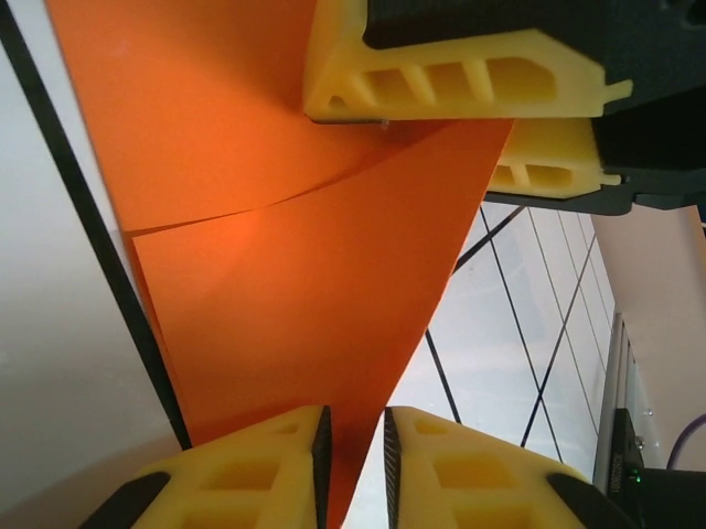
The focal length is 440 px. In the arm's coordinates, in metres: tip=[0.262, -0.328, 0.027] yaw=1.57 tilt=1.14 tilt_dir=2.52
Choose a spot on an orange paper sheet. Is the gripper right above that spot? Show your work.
Orange paper sheet: at (298, 302)
Going straight down, the gripper lands at: (289, 426)
Offset right in the image: about -0.005 m (measured in the arm's xy plane; from this camera angle, the point appears right of the landing spot)
Offset up in the image: about 0.029 m
Image right, in the arm's axes = (cos(yaw), sin(yaw)) = (cos(1.57), sin(1.57)) = (0.001, 1.000)
Image up, in the arm's axes = (-sin(yaw), cos(yaw)) = (-1.000, 0.001)
Move = offset right * image right + offset up * image up = -0.005 * (0.001, 1.000) + 0.029 * (-1.000, 0.001) = (-0.029, -0.005) m
Goal = tip + move = (0.262, -0.328) + (-0.029, -0.005) = (0.233, -0.333) m
Distance to move = sqrt((-0.029)^2 + (-0.005)^2) = 0.029 m
Lined up (within 0.02 m)? 0.029 >= 0.02, so no
